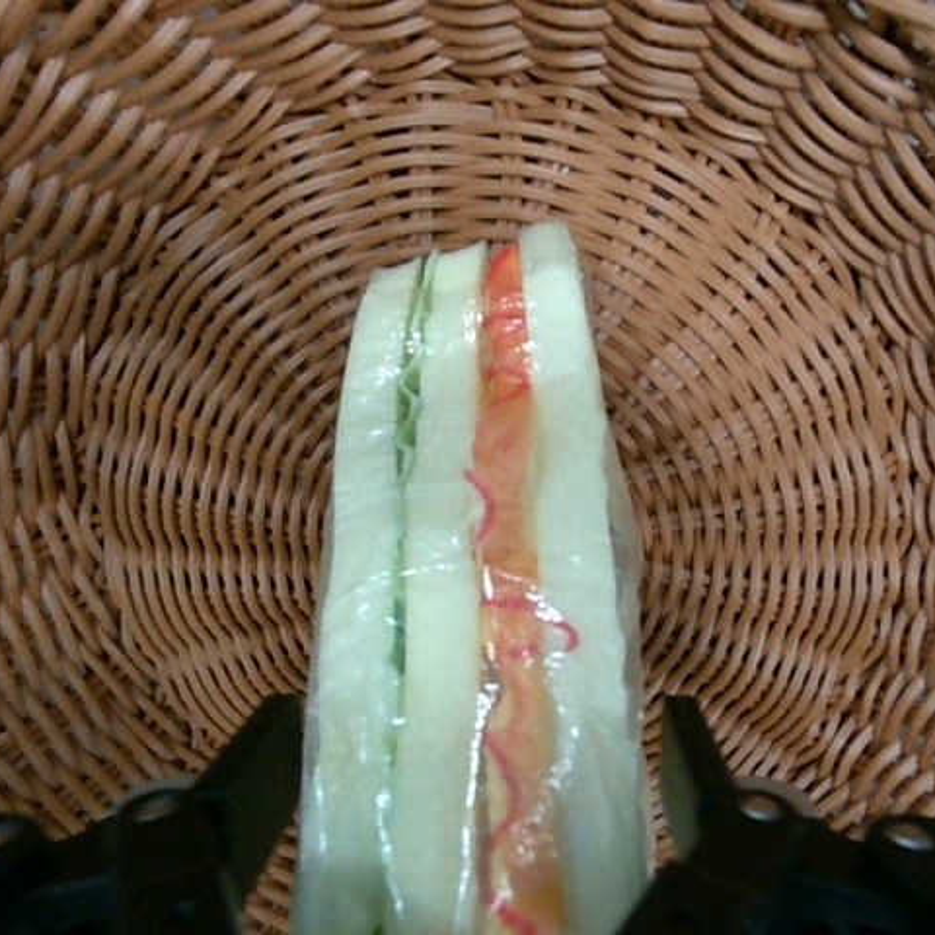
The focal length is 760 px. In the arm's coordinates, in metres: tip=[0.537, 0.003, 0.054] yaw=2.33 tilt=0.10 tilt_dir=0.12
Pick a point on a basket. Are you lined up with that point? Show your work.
Basket: pixel (863, 223)
Spot straight below the gripper: (506, 632)
Error right in the picture ≈ 0.081 m
Error up in the picture ≈ 0.104 m
Picture right, in the arm's axes = (cos(yaw), sin(yaw)) = (cos(2.33), sin(2.33)) = (-0.688, 0.725)
Picture up, in the arm's axes = (-sin(yaw), cos(yaw)) = (-0.725, -0.688)
Move = error right * picture right + error up * picture up = 0.081 * (-0.688, 0.725) + 0.104 * (-0.725, -0.688) = (-0.131, -0.013) m
New position = tip + move = (0.537, 0.003) + (-0.131, -0.013) = (0.406, -0.010) m
Length of the move = sqrt((-0.131)^2 + (-0.013)^2) = 0.132 m
Lined up (within 0.02 m)? 0.132 >= 0.02, so no
